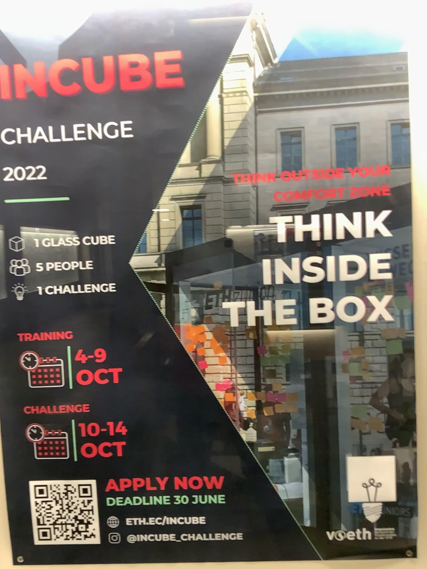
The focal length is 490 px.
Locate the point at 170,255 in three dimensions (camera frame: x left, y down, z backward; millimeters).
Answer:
(86, -58, -984)

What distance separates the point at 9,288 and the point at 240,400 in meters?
0.52

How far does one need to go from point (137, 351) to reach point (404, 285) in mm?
547

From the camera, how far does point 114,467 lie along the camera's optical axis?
1026mm

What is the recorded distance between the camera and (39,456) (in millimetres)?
1031

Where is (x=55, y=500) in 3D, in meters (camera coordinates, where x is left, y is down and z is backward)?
(0.33, 0.45, -1.04)

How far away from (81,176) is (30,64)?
0.24 metres

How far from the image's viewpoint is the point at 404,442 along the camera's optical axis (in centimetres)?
99

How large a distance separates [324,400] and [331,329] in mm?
143

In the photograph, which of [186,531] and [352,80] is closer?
[352,80]

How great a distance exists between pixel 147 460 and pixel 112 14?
0.89m

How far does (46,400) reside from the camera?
1.02 metres

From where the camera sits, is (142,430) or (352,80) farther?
(142,430)

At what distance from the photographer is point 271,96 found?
0.94 m

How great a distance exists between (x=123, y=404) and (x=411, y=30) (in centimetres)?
92

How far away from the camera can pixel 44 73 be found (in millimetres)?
968

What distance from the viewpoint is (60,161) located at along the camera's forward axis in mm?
980

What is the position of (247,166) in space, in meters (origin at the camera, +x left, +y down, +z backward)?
(-0.07, -0.23, -0.96)

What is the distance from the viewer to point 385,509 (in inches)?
39.6

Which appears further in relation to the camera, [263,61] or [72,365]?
[72,365]

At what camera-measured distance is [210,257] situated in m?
0.98
